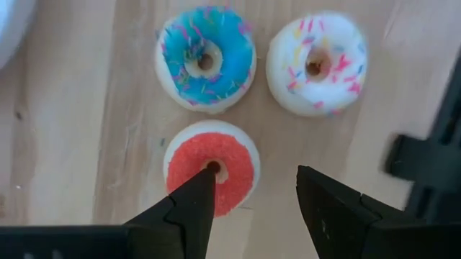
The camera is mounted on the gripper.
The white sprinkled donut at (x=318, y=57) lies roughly 6 cm from the fingertips.
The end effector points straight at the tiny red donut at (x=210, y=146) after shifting 2 cm to the left and 1 cm up.
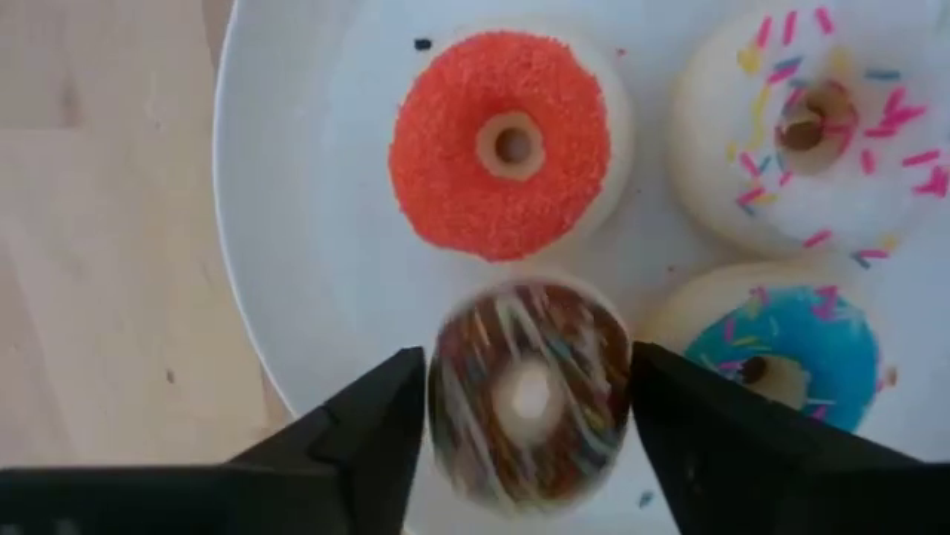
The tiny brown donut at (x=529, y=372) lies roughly 2 cm from the fingertips.
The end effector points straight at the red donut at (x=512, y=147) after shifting 0 cm to the left and 5 cm up.
